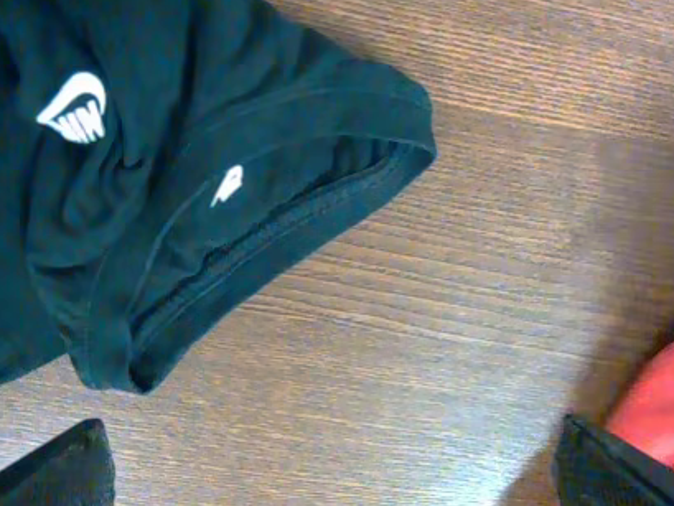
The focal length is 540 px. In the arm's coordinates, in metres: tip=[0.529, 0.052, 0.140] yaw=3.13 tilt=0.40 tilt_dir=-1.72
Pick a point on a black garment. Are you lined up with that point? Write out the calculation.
Black garment: pixel (183, 139)
Going straight down, the gripper lands at: (317, 312)
Gap right in the picture ≈ -0.052 m
Gap up in the picture ≈ 0.071 m
Picture right, in the arm's axes = (cos(yaw), sin(yaw)) = (cos(3.13), sin(3.13)) = (-1.000, 0.012)
Picture up, in the arm's axes = (-sin(yaw), cos(yaw)) = (-0.012, -1.000)
Move = gap right * picture right + gap up * picture up = -0.052 * (-1.000, 0.012) + 0.071 * (-0.012, -1.000) = (0.051, -0.072) m
Goal = tip + move = (0.529, 0.052) + (0.051, -0.072) = (0.580, -0.020) m
Distance to move = sqrt(0.051^2 + (-0.072)^2) = 0.088 m
Lined up (within 0.02 m)? 0.088 >= 0.02, so no
